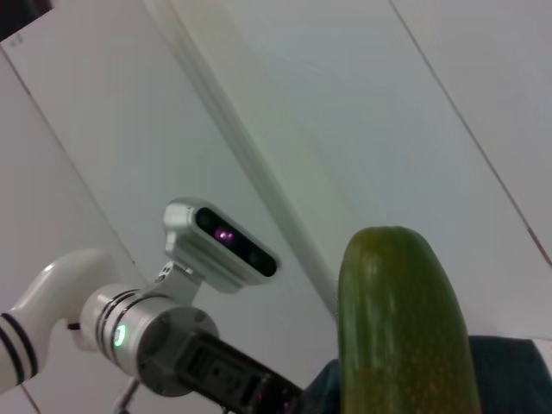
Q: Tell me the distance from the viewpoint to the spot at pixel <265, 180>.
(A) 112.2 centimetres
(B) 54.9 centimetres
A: (A)
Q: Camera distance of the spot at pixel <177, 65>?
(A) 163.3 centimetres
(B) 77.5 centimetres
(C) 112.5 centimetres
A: (C)
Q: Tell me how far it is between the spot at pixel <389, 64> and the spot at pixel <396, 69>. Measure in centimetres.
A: 1.0 centimetres
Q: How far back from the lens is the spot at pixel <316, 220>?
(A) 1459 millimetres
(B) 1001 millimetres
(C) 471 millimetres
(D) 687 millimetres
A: (B)
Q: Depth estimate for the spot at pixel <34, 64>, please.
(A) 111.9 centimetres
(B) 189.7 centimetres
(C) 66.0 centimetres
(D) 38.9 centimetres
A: (A)
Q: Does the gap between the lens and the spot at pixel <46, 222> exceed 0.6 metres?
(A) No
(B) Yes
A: (B)
